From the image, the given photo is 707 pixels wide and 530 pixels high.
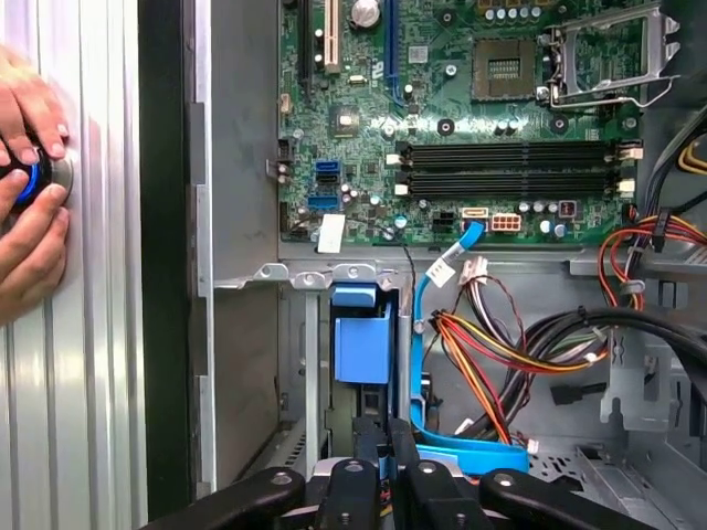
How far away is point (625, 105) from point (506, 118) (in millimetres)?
75

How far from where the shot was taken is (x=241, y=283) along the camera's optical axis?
0.18 meters

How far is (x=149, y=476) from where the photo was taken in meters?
0.17

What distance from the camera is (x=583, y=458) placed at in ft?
0.94

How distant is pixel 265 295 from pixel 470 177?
16.3 cm

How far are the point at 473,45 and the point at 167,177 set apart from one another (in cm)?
23.1

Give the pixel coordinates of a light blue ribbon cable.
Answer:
(418, 369)

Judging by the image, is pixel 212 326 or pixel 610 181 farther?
pixel 610 181

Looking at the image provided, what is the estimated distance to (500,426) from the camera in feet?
0.81

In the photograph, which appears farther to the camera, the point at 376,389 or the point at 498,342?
the point at 498,342

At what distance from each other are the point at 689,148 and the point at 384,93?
193 mm

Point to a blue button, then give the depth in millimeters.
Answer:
(33, 180), 340 millimeters

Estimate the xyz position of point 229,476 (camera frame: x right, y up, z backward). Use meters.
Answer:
(-0.066, -0.109, -0.231)

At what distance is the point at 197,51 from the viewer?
6.67 inches

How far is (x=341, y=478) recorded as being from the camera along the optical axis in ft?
0.35

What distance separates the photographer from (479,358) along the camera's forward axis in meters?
0.32

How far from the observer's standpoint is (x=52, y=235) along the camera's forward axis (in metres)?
0.35

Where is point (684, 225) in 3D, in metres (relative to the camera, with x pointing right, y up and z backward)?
(0.191, 0.026, -0.250)

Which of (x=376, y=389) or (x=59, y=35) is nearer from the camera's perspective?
(x=376, y=389)
